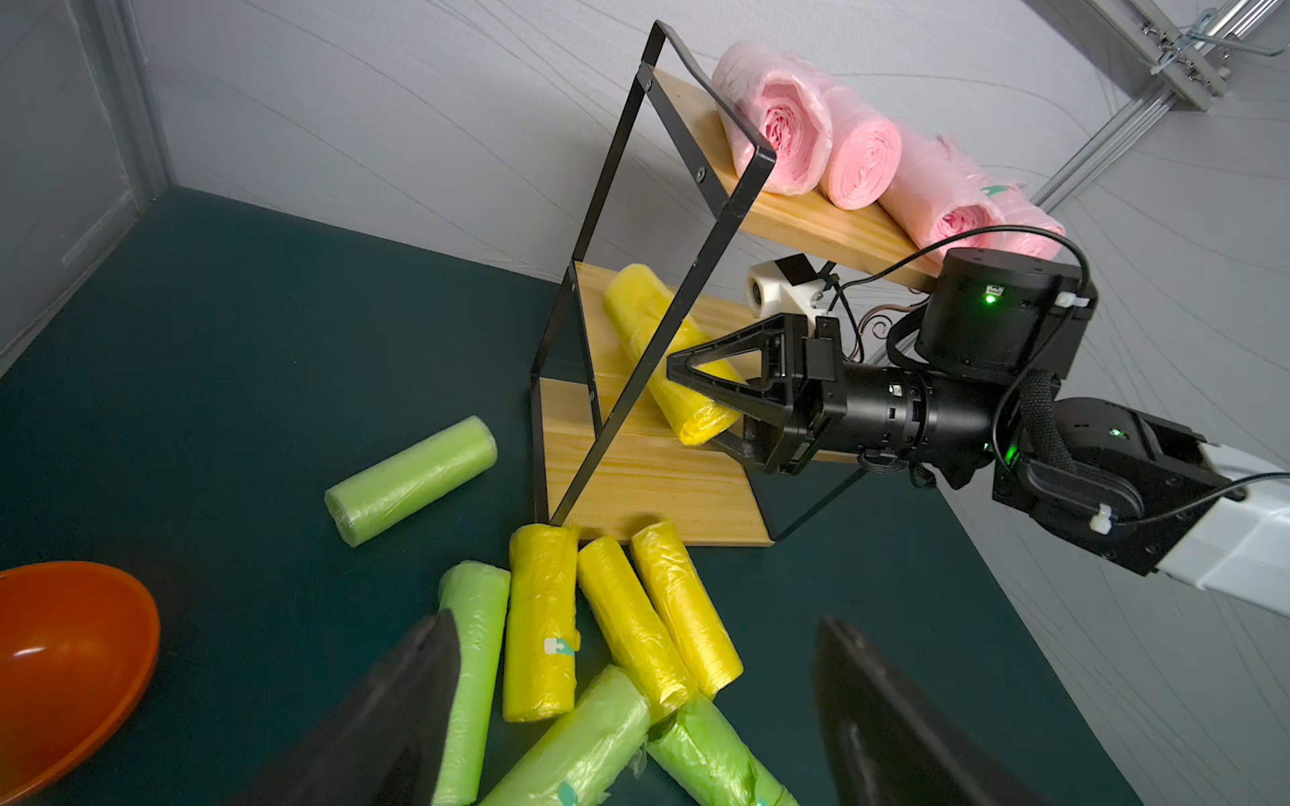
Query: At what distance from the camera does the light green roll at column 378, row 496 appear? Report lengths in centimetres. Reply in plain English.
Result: The light green roll at column 378, row 496 has a depth from the camera of 36.4 centimetres.
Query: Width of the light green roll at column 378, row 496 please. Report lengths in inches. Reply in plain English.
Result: The light green roll at column 378, row 496 measures 1.9 inches across.
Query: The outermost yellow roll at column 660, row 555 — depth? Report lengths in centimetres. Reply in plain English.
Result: In this image, the depth of the outermost yellow roll at column 660, row 555 is roughly 42.2 centimetres.
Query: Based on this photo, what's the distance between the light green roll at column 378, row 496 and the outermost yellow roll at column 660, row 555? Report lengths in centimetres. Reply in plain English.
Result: Straight-line distance, the light green roll at column 378, row 496 to the outermost yellow roll at column 660, row 555: 24.6 centimetres.
